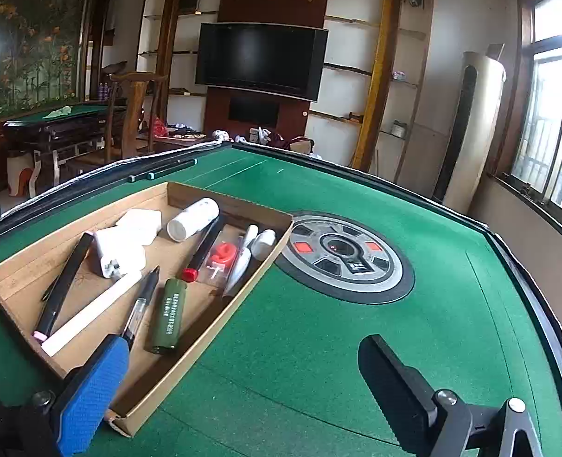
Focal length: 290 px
> Is point (218, 325) set back farther from the camera than point (222, 136)? Yes or no?
no
> What's the spatial distance between point (485, 256) and point (400, 190) (m)?
~0.318 m
> Camera-to-point (136, 408) range (m)?
~0.115 m
> Distance, point (303, 402) to point (218, 325) (m)?
~0.087 m
> how far apart point (148, 363) and point (222, 136)
(Unit: m)
~2.585 m
